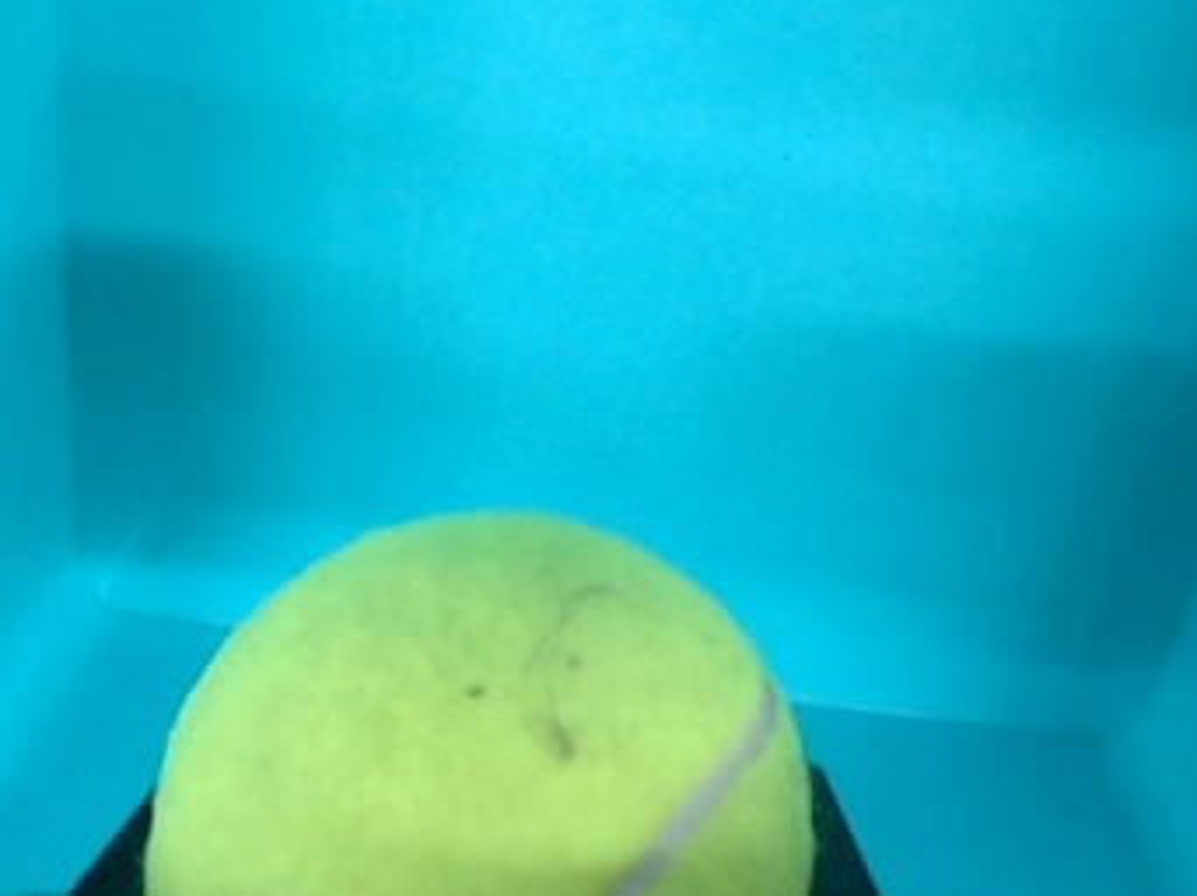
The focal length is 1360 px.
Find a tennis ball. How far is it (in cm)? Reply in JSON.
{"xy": [484, 845], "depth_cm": 11.1}
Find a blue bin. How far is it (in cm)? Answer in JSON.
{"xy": [950, 64], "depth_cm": 23.0}
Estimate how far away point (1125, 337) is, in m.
0.251
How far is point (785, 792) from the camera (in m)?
0.125
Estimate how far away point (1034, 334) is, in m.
0.252
